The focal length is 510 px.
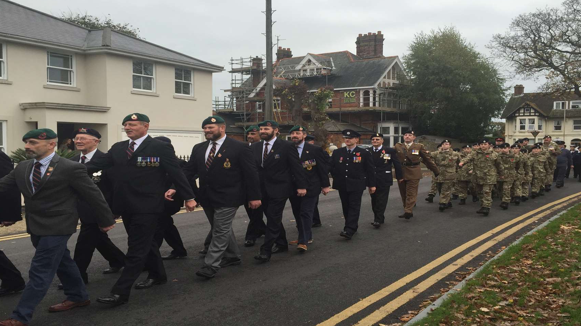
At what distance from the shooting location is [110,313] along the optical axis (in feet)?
17.2

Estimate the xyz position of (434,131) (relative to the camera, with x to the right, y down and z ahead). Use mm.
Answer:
(15333, -3323, 53849)

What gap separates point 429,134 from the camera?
5467 centimetres

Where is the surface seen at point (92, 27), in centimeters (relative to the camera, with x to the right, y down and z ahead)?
(-1820, -1248, 4645)

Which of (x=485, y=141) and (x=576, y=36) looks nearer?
(x=485, y=141)

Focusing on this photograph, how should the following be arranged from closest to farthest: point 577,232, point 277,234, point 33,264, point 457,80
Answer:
1. point 33,264
2. point 277,234
3. point 577,232
4. point 457,80

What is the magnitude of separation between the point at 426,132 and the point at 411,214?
150ft

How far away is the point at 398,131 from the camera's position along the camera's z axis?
53362 millimetres

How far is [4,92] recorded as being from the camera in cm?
1919

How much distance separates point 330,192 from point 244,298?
40.6 feet

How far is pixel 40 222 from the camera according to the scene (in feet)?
15.9

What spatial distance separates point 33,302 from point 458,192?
40.0 feet

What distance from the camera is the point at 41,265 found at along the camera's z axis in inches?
188

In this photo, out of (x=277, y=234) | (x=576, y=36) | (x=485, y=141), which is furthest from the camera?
(x=576, y=36)

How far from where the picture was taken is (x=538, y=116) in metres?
66.3

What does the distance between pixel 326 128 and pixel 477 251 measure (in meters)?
33.6

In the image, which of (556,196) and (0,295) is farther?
(556,196)

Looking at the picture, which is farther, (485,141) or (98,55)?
(98,55)

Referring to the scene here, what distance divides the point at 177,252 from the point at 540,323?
16.3 ft

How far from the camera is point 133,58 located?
23.0 meters

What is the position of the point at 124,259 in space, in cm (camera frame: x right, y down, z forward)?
(-188, 110, 576)

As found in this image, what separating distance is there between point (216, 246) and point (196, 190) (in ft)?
4.23

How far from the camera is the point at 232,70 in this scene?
57.8 metres
